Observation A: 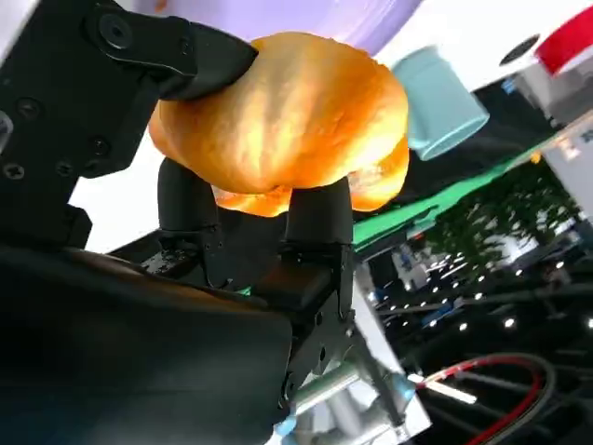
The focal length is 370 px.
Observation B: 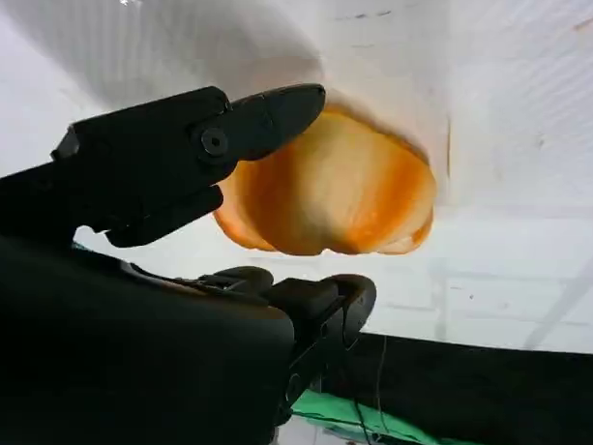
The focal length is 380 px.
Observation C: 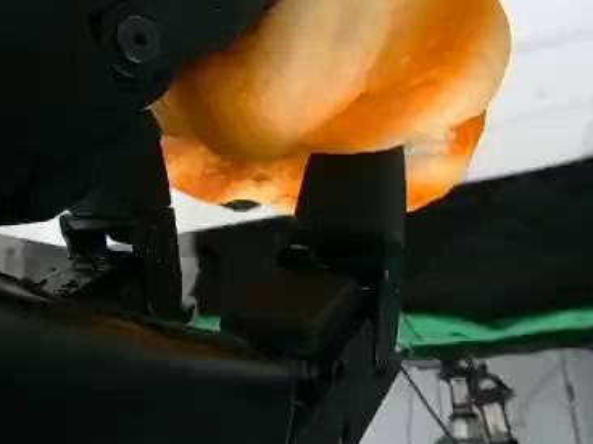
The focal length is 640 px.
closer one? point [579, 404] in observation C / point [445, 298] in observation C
Point [445, 298] in observation C.
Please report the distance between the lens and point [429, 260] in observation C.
~0.80 meters.
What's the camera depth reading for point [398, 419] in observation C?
~1.79 meters.
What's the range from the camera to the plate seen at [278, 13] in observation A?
~0.23 meters.
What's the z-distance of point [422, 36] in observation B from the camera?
~0.12 meters.
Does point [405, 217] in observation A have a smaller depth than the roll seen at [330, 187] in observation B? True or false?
False.
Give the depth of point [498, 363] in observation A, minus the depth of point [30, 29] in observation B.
4.36 meters.
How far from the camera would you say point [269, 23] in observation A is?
~0.23 meters.
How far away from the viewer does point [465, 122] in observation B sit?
~0.14 meters.
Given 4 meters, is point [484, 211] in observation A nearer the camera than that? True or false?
True.
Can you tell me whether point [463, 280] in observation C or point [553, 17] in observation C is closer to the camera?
Point [553, 17] in observation C.
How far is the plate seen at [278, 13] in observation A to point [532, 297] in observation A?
~5.06 meters.
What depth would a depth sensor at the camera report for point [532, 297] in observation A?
~4.30 meters.
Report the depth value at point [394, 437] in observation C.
~1.78 meters.
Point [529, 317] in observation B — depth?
~0.31 meters.
